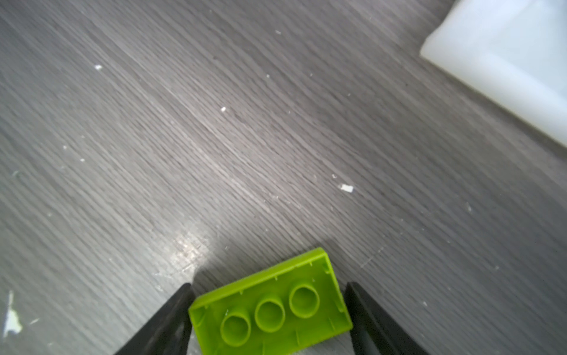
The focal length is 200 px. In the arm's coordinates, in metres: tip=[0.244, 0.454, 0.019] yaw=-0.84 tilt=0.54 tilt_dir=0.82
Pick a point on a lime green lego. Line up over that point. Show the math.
Lime green lego: at (270, 307)
Going straight down, the gripper lands at: (269, 292)
Offset right in the picture ≈ 0.000 m
Offset up in the picture ≈ -0.004 m
Picture right, in the arm's axes = (cos(yaw), sin(yaw)) = (cos(-0.84), sin(-0.84)) = (0.667, -0.745)
Picture up, in the arm's axes = (-sin(yaw), cos(yaw)) = (0.745, 0.667)
Move = offset right × picture right + offset up × picture up = 0.000 × (0.667, -0.745) + (-0.004) × (0.745, 0.667) = (-0.003, -0.003) m
New position = tip + move = (0.244, 0.454) + (-0.003, -0.003) = (0.241, 0.451) m
Distance to move = √((-0.003)² + (-0.003)²) = 0.004 m
Lined up before moving (within 0.02 m)? 0.004 < 0.02, so yes
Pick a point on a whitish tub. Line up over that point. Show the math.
Whitish tub: at (506, 61)
Going straight down, the gripper lands at: (269, 292)
Offset right in the picture ≈ 0.077 m
Offset up in the picture ≈ 0.081 m
Picture right, in the arm's axes = (cos(yaw), sin(yaw)) = (cos(-0.84), sin(-0.84)) = (0.667, -0.745)
Picture up, in the arm's axes = (-sin(yaw), cos(yaw)) = (0.745, 0.667)
Move = offset right × picture right + offset up × picture up = 0.077 × (0.667, -0.745) + 0.081 × (0.745, 0.667) = (0.112, -0.003) m
New position = tip + move = (0.244, 0.454) + (0.112, -0.003) = (0.356, 0.451) m
Distance to move = √(0.112² + (-0.003)²) = 0.112 m
Lined up before moving (within 0.02 m)? 0.112 ≥ 0.02, so no
